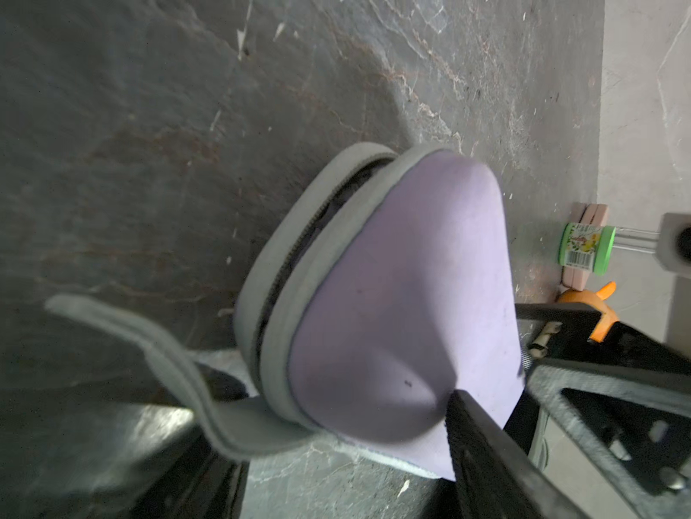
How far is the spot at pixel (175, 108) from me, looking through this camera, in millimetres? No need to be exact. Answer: 67
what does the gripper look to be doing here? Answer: Grasping or handling a soft zipped pouch
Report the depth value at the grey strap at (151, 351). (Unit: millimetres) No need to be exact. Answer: 75
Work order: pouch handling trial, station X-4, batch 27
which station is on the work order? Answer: The work order lists station X-4.
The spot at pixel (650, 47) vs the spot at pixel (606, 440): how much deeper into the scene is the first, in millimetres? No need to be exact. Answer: 223
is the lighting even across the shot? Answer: No, there are soft shadows and a bright glare patch at the lower left.
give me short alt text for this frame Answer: A lavender zip pouch with grey trim sits on a dark marbled surface by a black gripper.
